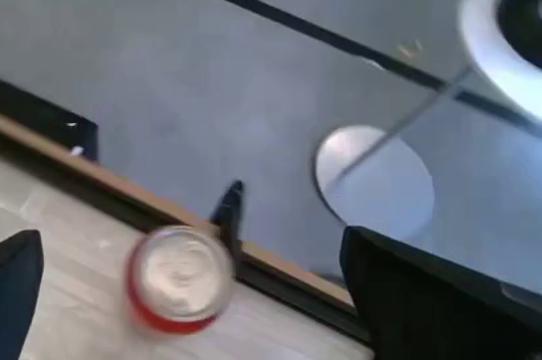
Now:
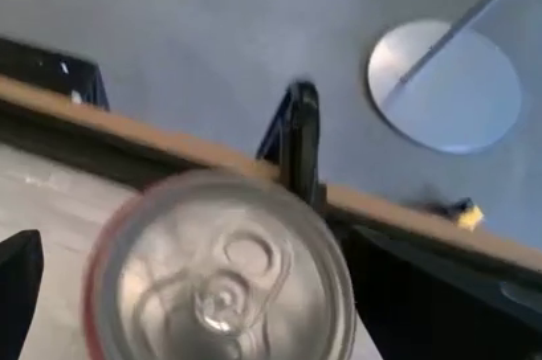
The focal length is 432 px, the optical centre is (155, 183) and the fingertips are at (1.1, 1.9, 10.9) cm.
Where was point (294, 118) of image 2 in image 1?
[231, 201]
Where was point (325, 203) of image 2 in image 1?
[240, 251]
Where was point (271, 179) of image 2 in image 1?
[213, 234]
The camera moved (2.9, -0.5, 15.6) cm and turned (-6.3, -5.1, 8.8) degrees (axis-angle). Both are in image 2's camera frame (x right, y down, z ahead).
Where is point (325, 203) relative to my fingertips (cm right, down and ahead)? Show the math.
Match in image 1: (240, 251)
Lens distortion: small
Corrected for the turn = (240, 251) rotated by (6.3, 5.1, -8.8) degrees = (286, 187)
Parallax in x = 286 − 325 = -39 px
Pixels from centre = 286 − 155 = 131 px
Depth = (focal length × move right − pixels from centre × move ahead) / parallax = (432 × 2.9 − 131 × 15.6) / (-39) = (1252.8 − 2043.6) / (-39) = -790.8 / (-39) = 20.3 cm
Right of the camera = (x − centre x) × depth / focal length = (325 − 155) × 20.3 / 432 = 8.0 cm
Down from the camera = (y − centre y) × depth / focal length = (203 − 183) × 20.3 / 432 = 0.9 cm
Offset = (right, down, depth) − fingertips = (8.0, 0.9, 20.3) − (1.1, 1.9, 10.9) = (6.9, -1.0, 9.4) cm
If I closed now, would that point be between the fingertips? no
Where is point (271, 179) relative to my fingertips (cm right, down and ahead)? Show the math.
Match in image 1: (213, 234)
Lens distortion: small, but there's too little parallax to triangulate reliably
Depth by eye ≈ 21.7 cm
Right of the camera = (x − centre x) × depth / focal length = (271 − 155) × 21.7 / 432 = 5.8 cm
Down from the camera = (y − centre y) × depth / focal length = (179 − 183) × 21.7 / 432 = -0.2 cm
Offset = (right, down, depth) − fingertips = (5.8, -0.2, 21.7) − (1.1, 1.9, 10.9) = (4.7, -2.1, 10.8) cm
If I closed now, would that point be between the fingertips? no
